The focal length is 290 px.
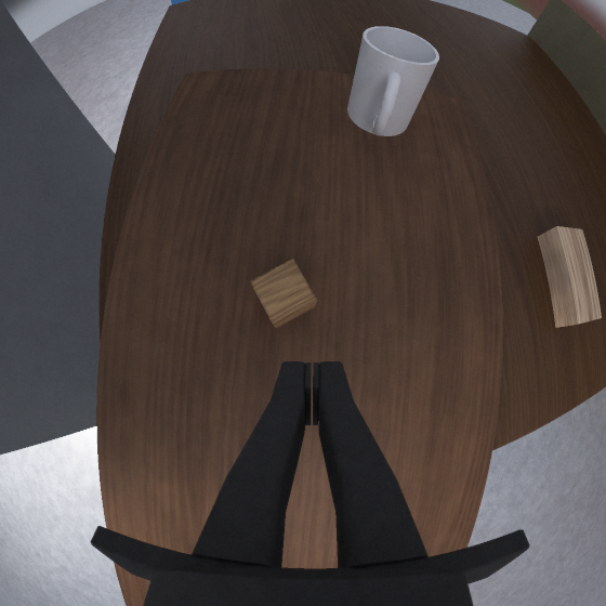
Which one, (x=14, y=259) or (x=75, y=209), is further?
(x=75, y=209)

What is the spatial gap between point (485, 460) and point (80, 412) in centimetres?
74.5

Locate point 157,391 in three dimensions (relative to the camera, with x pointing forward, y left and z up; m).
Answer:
(0.205, 0.116, -0.070)

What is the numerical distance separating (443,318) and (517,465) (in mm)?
1325

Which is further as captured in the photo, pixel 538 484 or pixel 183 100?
pixel 538 484

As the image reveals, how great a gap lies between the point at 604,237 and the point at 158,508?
630 millimetres

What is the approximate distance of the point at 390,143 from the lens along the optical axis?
25.1cm

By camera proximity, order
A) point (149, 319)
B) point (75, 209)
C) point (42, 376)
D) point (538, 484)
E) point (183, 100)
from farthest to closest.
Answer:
point (538, 484)
point (75, 209)
point (42, 376)
point (183, 100)
point (149, 319)

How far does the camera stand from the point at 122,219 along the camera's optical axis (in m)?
0.232

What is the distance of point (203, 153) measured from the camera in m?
0.243

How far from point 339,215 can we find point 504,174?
21.5cm

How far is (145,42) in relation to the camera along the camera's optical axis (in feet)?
4.343

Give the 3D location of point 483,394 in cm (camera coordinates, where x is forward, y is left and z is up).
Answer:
(21.1, -15.7, -8.0)

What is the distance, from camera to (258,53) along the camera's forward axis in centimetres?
27.7

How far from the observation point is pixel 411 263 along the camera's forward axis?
22.9 cm

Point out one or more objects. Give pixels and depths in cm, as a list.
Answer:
- mug (395, 68): 16.8 cm
- block (284, 293): 18.8 cm

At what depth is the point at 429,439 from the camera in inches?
8.05

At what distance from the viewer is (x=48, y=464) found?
0.853m
